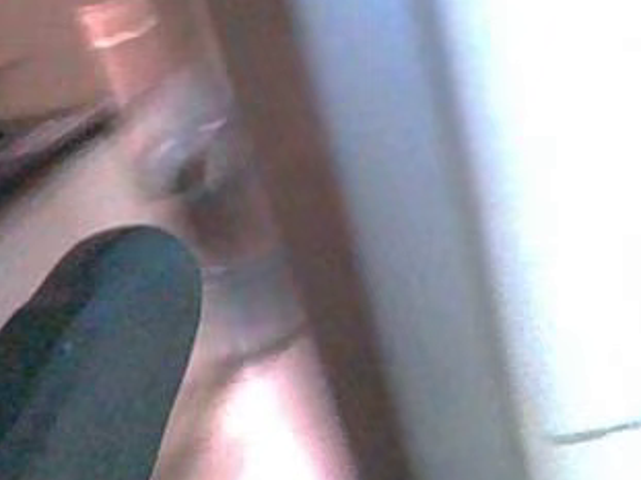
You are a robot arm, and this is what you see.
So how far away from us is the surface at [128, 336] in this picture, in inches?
I'd estimate 3 in.
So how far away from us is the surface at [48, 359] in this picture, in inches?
I'd estimate 3 in.
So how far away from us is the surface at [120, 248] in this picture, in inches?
I'd estimate 4 in.
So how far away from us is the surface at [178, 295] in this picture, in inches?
I'd estimate 4 in.
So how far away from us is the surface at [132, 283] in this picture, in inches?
I'd estimate 3 in.
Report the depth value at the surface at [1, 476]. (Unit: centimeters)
6 cm from the camera.
